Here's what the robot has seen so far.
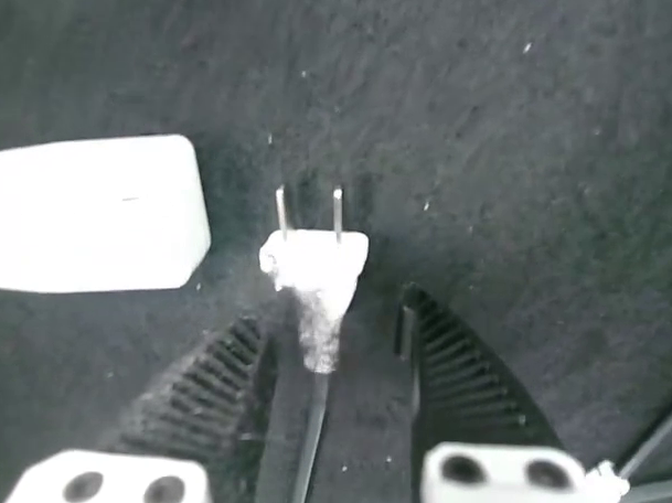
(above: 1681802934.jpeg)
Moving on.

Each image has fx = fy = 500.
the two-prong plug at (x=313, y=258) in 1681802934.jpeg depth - 0.117 m
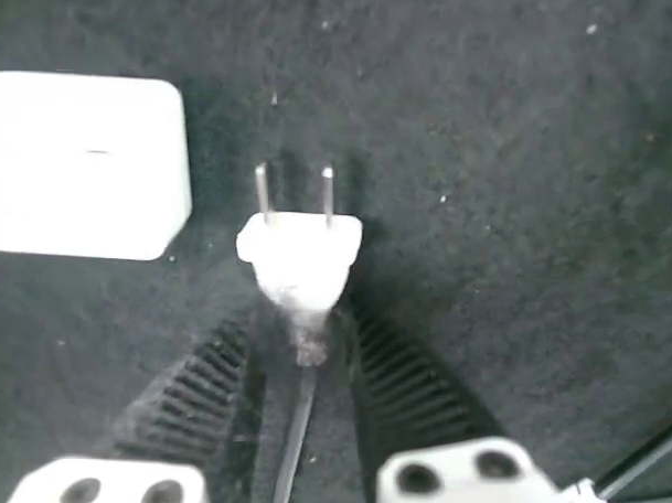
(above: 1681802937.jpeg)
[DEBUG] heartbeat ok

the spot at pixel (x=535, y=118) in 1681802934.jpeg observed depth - 0.109 m
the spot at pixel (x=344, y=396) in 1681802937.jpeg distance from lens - 0.132 m
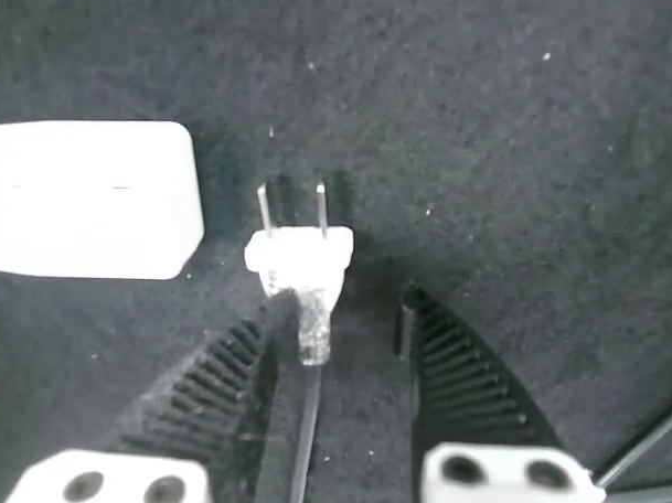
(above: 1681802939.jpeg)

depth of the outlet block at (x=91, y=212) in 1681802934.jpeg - 0.101 m
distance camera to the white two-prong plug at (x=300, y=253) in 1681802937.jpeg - 0.108 m
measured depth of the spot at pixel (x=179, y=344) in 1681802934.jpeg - 0.138 m
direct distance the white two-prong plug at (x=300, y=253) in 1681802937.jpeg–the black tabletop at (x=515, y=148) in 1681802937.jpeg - 0.048 m
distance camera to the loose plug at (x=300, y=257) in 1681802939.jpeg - 0.114 m
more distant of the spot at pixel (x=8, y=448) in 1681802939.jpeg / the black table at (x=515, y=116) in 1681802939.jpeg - The spot at pixel (x=8, y=448) in 1681802939.jpeg
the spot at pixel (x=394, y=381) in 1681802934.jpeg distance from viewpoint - 0.141 m
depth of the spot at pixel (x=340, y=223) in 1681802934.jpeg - 0.120 m
